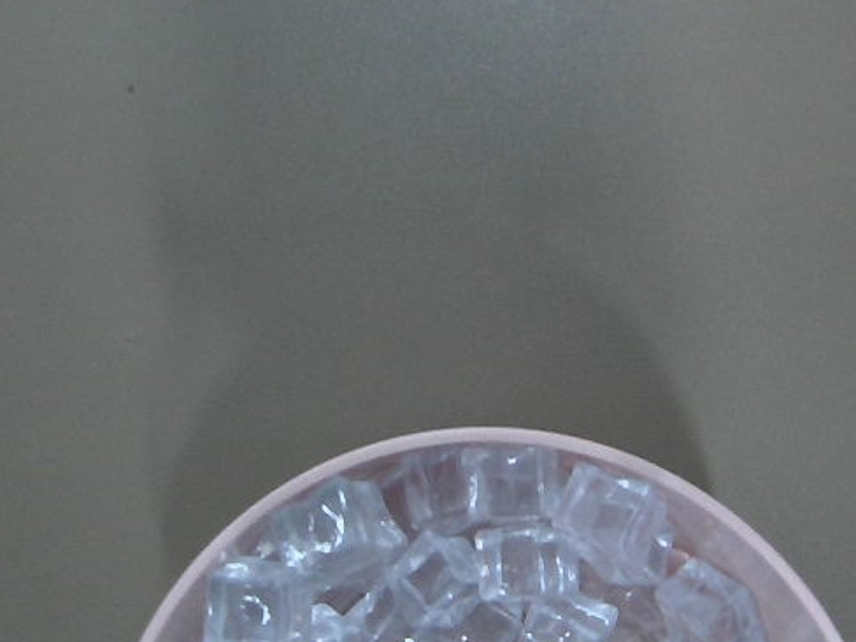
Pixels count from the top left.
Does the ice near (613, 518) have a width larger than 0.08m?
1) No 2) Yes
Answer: 1) No
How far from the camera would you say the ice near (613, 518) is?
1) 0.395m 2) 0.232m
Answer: 2) 0.232m
